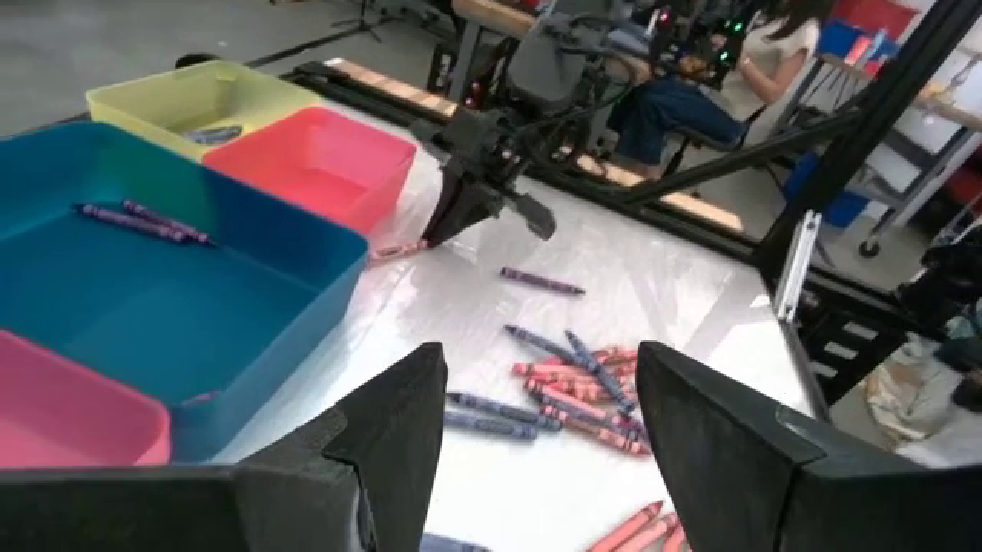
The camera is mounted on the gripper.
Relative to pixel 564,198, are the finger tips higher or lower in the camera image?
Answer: lower
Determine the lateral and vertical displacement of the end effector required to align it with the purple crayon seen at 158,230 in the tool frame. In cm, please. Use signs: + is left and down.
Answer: +29.3, +4.6
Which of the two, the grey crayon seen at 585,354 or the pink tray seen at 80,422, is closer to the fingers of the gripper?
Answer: pink tray
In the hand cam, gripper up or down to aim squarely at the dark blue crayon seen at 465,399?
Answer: down
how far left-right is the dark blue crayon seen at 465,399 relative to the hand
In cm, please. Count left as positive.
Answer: +3.3
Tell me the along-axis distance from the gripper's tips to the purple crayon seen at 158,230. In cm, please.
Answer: 30.4
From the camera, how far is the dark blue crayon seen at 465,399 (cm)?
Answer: 37.9
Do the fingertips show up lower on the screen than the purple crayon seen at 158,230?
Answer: yes
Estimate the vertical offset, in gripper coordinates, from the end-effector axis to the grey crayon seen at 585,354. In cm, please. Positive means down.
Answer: +15.6
